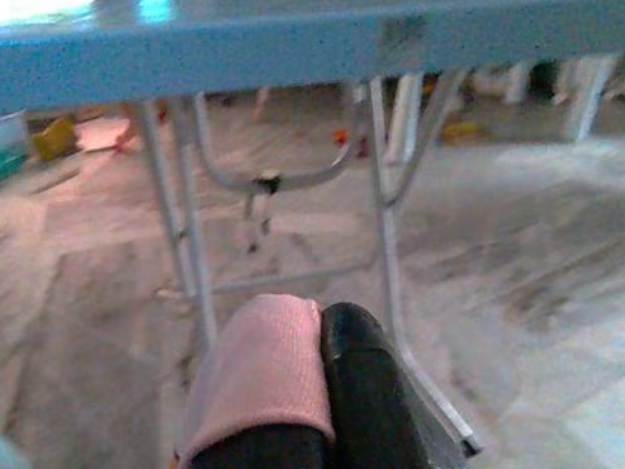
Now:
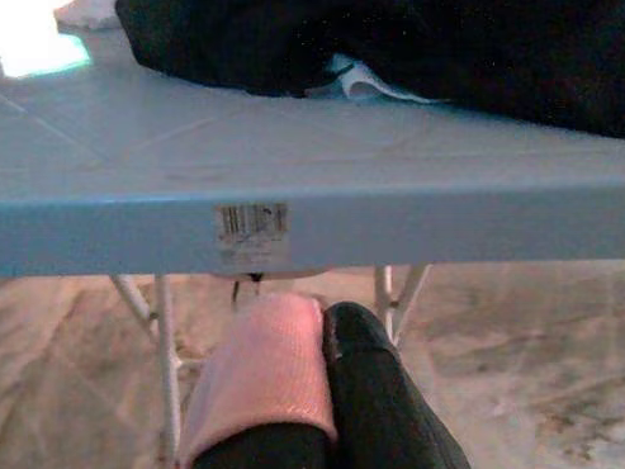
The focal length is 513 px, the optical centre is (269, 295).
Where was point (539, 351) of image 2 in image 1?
[494, 256]
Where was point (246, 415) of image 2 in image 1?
on the gripper
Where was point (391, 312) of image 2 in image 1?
[386, 212]
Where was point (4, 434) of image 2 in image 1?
[24, 384]
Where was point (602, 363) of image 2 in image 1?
[546, 259]
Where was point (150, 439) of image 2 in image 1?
[170, 368]
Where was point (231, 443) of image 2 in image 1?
on the gripper
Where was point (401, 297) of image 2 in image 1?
[394, 197]
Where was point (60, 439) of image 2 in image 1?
[81, 380]
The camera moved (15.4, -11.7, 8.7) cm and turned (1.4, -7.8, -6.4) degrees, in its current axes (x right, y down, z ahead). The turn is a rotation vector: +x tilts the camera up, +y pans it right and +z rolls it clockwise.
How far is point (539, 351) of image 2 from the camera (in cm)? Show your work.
Match in image 1: (494, 256)
Lens distortion: small
Without the rotation = (494, 256) rotated by (-1.4, 7.8, 6.4) degrees = (585, 297)
Shift in y = 297 - 351 = -54 px
Pixels from centre = 297 - 295 = 2 px
Depth = (focal length * move down - pixels from centre * move ahead) / shift = (513 * (-11.7) - 2 * 8.7) / (-54) = (-6002.1 - 17.4) / (-54) = -6019.5 / (-54) = 111.5 cm
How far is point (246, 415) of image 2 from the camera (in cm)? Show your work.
Match in image 1: it moves with the camera, so can't triangulate
Estimated depth: about 6.2 cm
